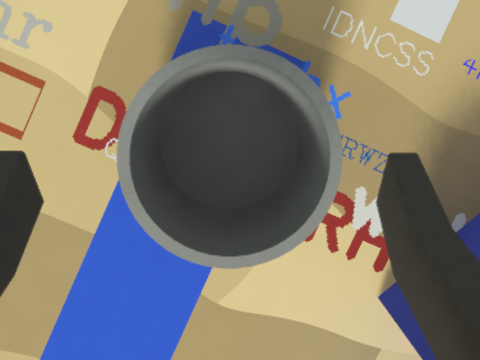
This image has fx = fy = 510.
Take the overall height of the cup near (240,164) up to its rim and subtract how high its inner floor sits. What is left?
5.3 centimetres
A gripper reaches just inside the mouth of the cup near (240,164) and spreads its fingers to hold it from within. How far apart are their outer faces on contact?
5.9 centimetres
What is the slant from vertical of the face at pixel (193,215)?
3 deg
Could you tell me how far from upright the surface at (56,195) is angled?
90 deg
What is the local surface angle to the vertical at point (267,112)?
90 deg
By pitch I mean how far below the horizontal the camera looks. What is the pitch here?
80 deg
